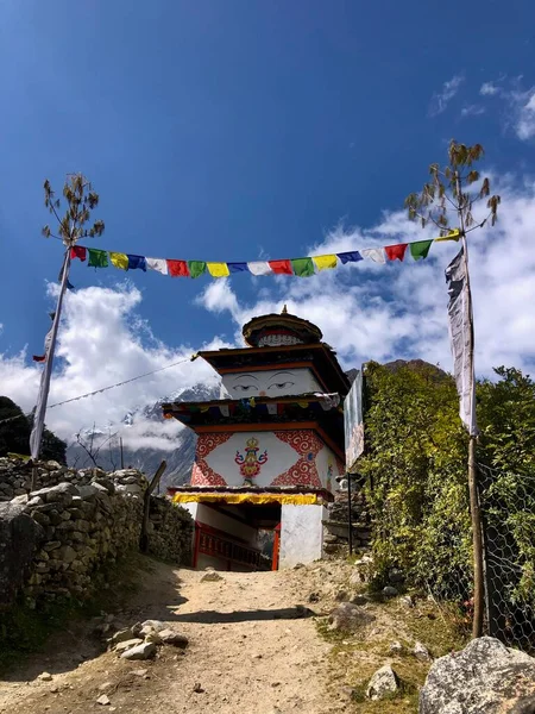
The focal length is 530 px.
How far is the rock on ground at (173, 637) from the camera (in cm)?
671.5
